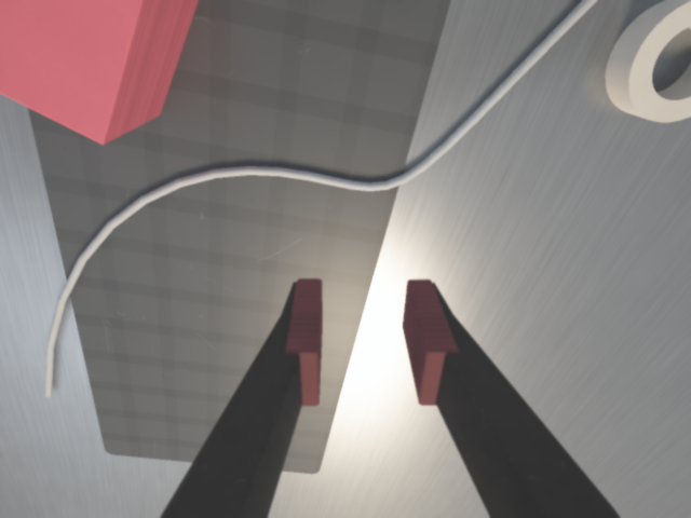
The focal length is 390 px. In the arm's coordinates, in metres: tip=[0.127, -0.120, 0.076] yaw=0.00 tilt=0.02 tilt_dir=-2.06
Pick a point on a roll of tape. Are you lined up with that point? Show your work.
Roll of tape: pixel (640, 60)
Where the gripper would land: (354, 188)
Error right in the picture: about 0.129 m
Error up in the picture: about 0.068 m
Picture right, in the arm's axes = (cos(yaw), sin(yaw)) = (cos(0.00), sin(0.00)) = (1.000, 0.000)
Picture up, in the arm's axes = (-sin(yaw), cos(yaw)) = (0.000, 1.000)
Move = error right * picture right + error up * picture up = 0.129 * (1.000, 0.000) + 0.068 * (0.000, 1.000) = (0.129, 0.068) m
New position = tip + move = (0.127, -0.120) + (0.129, 0.068) = (0.256, -0.052) m
Distance to move = sqrt(0.129^2 + 0.068^2) = 0.146 m
Lined up (within 0.02 m)? 0.146 >= 0.02, so no
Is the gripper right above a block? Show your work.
Block: pixel (92, 59)
Where the gripper would land: (354, 188)
Error right in the picture: about -0.098 m
Error up in the picture: about 0.069 m
Picture right, in the arm's axes = (cos(yaw), sin(yaw)) = (cos(0.00), sin(0.00)) = (1.000, 0.000)
Picture up, in the arm's axes = (-sin(yaw), cos(yaw)) = (0.000, 1.000)
Move = error right * picture right + error up * picture up = -0.098 * (1.000, 0.000) + 0.069 * (0.000, 1.000) = (-0.098, 0.069) m
New position = tip + move = (0.127, -0.120) + (-0.098, 0.069) = (0.029, -0.051) m
Distance to move = sqrt((-0.098)^2 + 0.069^2) = 0.120 m
Lined up (within 0.02 m)? 0.120 >= 0.02, so no
